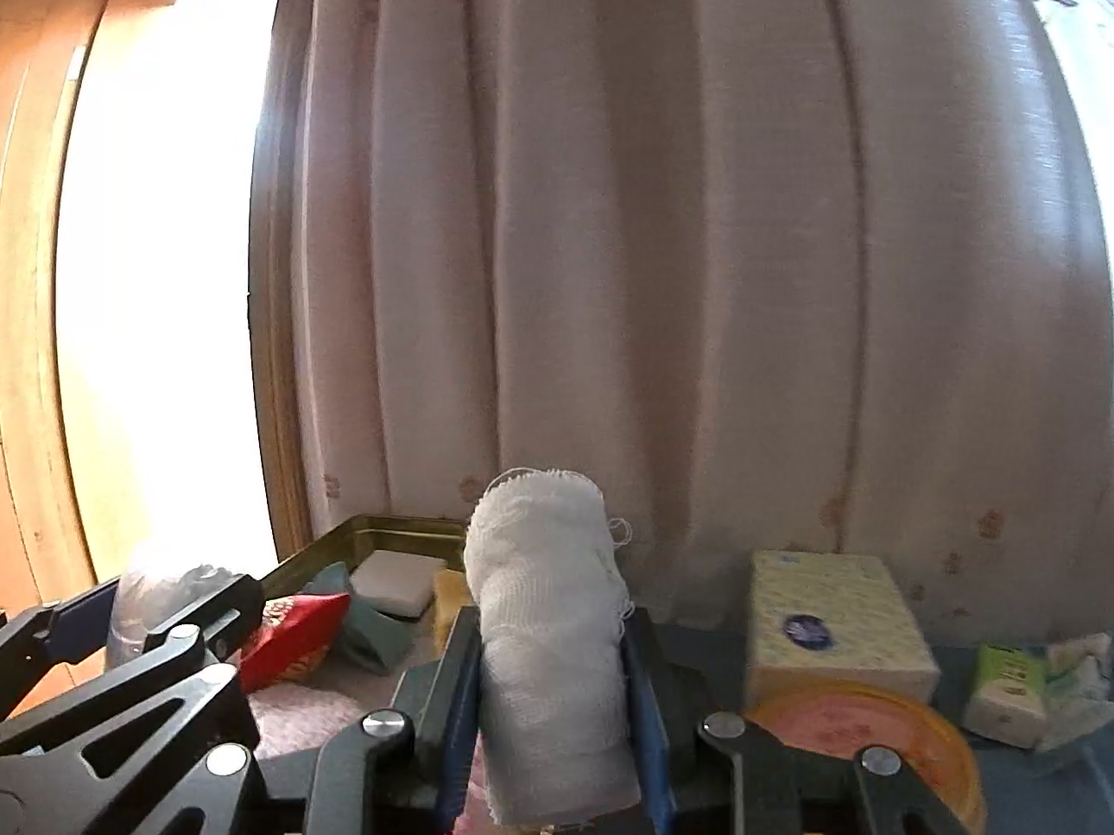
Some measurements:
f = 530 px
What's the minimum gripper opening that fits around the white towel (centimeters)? 3 cm
